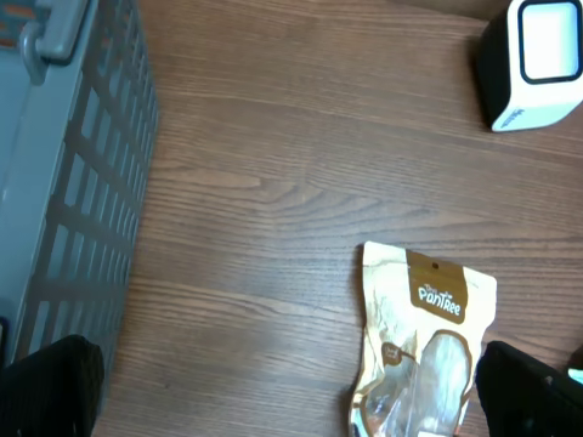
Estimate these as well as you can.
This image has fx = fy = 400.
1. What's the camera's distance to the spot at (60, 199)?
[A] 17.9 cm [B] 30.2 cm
A
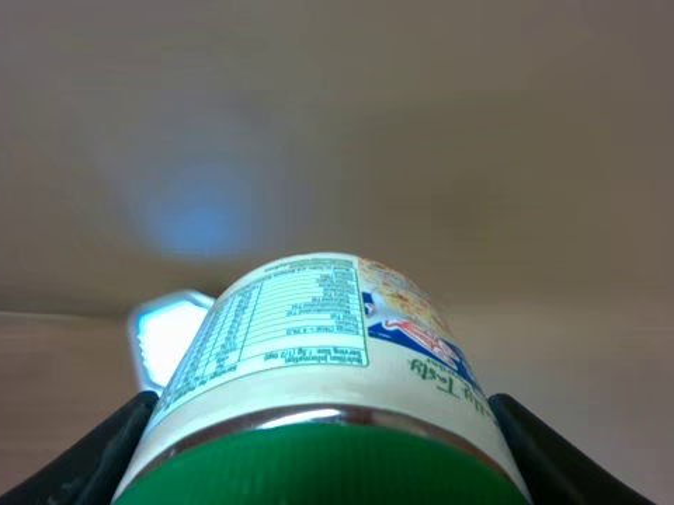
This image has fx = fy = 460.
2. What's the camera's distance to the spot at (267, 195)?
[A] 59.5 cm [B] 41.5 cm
B
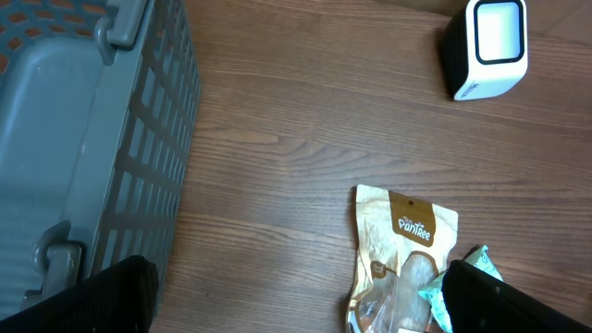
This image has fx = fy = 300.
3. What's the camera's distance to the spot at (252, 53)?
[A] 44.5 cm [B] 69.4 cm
A
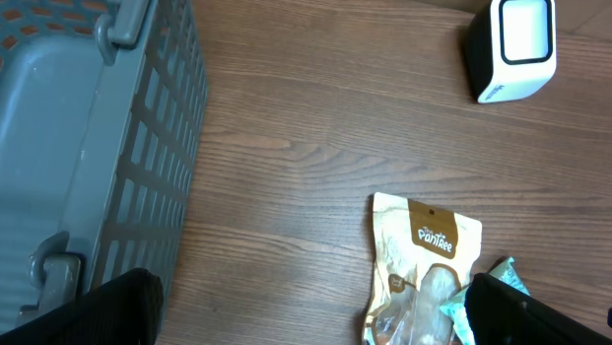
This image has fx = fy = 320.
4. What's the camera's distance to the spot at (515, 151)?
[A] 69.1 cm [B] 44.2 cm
B
